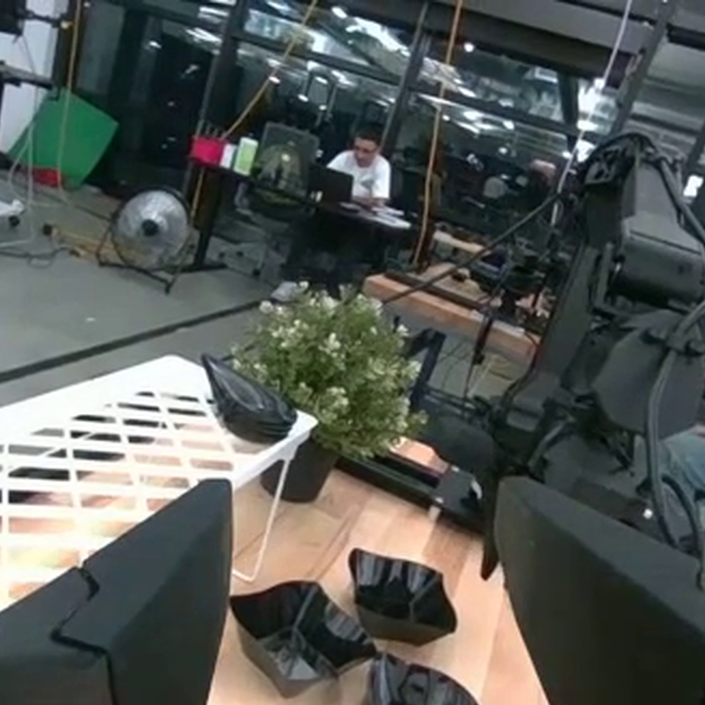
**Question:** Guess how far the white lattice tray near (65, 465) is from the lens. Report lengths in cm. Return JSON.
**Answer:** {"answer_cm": 38.2}

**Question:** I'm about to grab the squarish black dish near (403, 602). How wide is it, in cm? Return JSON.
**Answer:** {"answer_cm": 7.8}

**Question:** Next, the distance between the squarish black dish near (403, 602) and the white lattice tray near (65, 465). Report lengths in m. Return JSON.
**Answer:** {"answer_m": 0.298}

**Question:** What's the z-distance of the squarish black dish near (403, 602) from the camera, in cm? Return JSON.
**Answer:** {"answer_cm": 55.3}

